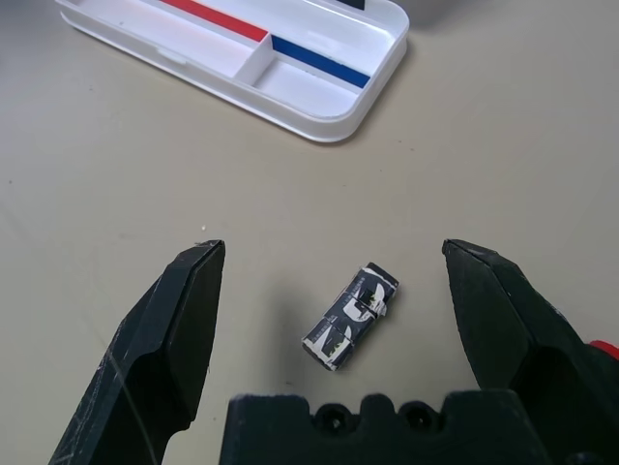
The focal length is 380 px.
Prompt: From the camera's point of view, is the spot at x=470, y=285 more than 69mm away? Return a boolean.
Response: true

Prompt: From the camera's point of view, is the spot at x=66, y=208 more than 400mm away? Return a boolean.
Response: false

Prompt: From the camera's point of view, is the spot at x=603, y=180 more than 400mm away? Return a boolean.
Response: false

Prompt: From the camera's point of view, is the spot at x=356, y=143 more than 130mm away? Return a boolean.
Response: true

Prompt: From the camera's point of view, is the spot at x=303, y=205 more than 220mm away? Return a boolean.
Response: false

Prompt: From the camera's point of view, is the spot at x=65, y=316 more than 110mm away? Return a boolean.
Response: true

